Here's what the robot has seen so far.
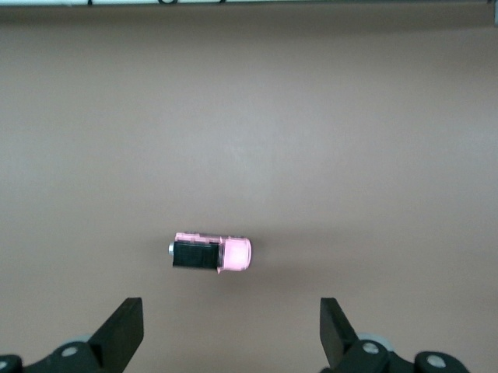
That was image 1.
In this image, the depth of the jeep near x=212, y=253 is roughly 49.8 centimetres.
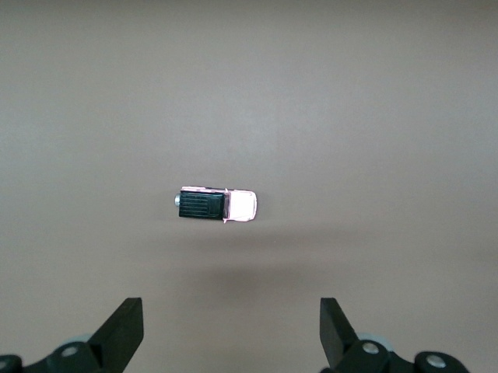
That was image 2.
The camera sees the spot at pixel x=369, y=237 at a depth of 52.0 centimetres.
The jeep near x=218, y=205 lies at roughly 48.4 centimetres from the camera.
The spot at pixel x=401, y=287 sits 52.4 centimetres from the camera.
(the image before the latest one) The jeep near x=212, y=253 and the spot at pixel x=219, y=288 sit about 7.3 centimetres from each other.
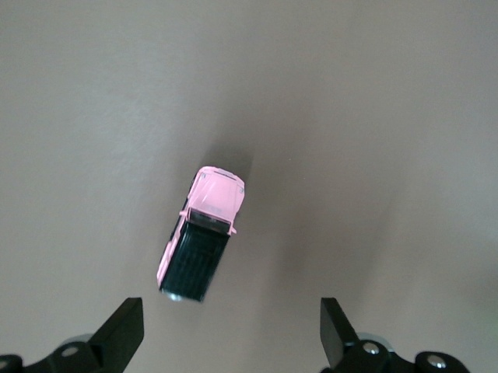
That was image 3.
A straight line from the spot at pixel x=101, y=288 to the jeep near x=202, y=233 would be 13.1 centimetres long.
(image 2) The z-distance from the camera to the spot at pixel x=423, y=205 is 51.4 centimetres.
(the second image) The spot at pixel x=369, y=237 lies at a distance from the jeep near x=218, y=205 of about 26.7 centimetres.
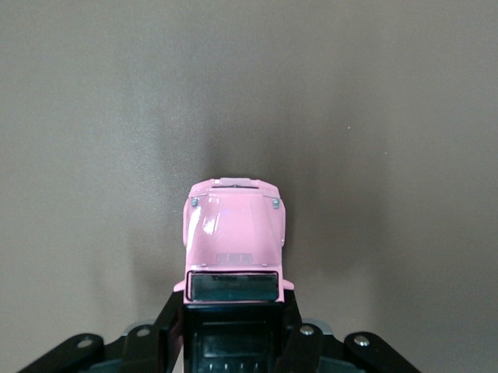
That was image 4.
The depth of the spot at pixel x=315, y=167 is 17.7 centimetres.
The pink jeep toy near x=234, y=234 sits 14.6 centimetres from the camera.
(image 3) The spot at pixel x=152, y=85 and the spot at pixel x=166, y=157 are 6.9 centimetres apart.
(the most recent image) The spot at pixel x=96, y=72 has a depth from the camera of 16.3 centimetres.
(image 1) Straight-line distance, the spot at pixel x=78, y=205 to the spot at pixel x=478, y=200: 69.9 centimetres.
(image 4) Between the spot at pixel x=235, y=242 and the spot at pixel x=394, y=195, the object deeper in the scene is the spot at pixel x=394, y=195.
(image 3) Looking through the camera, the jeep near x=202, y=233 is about 26.8 centimetres away.
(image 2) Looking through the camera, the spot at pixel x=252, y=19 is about 49.9 centimetres away.
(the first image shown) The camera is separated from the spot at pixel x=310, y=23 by 52.0 centimetres.
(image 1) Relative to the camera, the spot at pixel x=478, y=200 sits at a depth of 52.1 centimetres.
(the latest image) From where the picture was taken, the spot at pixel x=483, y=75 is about 17.9 centimetres away.
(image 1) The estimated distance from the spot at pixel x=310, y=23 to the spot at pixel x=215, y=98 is 21.1 centimetres.
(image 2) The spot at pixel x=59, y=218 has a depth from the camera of 52.9 centimetres.
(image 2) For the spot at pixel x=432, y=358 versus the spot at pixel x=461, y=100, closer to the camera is the spot at pixel x=432, y=358.
